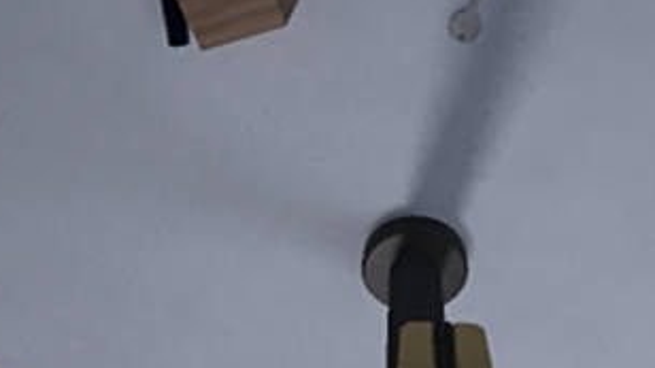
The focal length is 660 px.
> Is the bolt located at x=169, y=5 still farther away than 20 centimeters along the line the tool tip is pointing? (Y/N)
Y.
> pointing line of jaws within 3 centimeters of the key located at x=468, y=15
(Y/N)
N.
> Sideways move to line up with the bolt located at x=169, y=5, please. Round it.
17 centimeters to the left.
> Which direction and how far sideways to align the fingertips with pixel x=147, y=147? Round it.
21 centimeters to the left.
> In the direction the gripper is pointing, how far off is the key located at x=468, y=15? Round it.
Approximately 35 centimeters.
